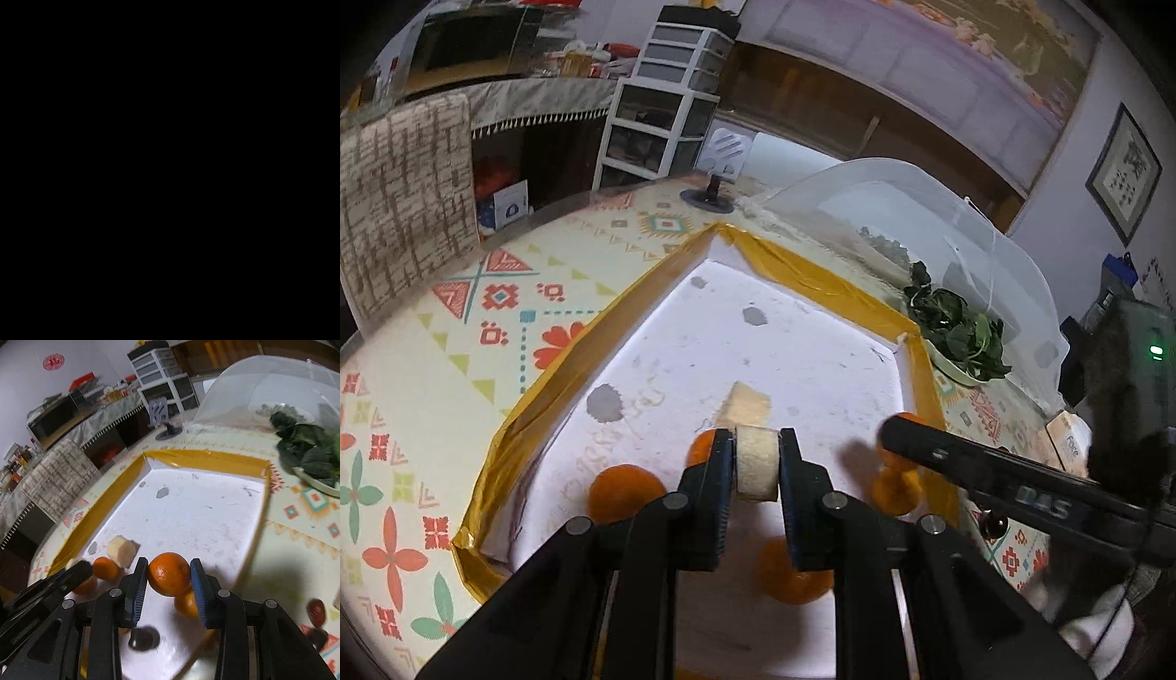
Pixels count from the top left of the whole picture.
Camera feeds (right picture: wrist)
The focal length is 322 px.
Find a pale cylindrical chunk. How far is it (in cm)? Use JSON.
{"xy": [756, 463], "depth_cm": 10.9}
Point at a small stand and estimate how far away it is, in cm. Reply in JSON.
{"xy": [709, 199], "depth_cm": 42.8}
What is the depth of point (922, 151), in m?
1.112
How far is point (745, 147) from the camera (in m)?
0.375
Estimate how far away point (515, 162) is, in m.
1.126
